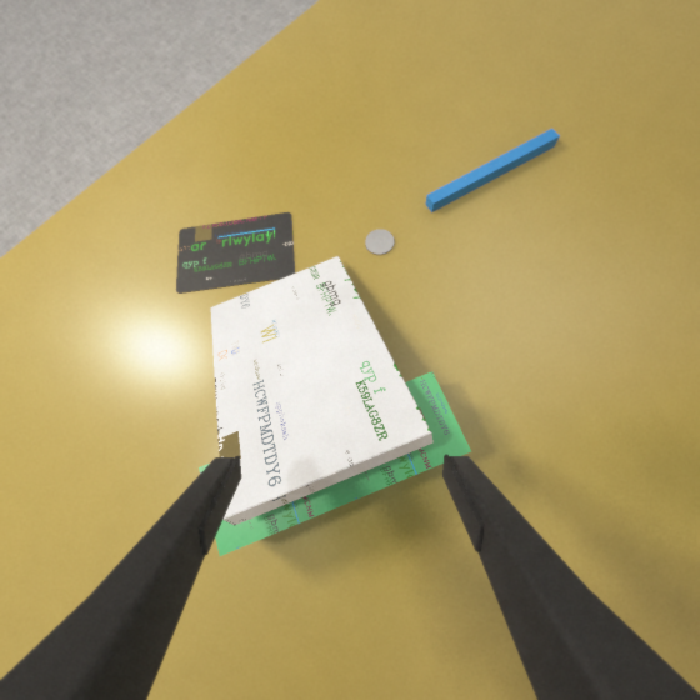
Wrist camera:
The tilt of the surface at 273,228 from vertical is 90 degrees.
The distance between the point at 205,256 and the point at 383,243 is 13 cm.
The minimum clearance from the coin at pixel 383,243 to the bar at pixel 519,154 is 3 cm.
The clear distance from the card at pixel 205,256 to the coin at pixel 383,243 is 5 cm.
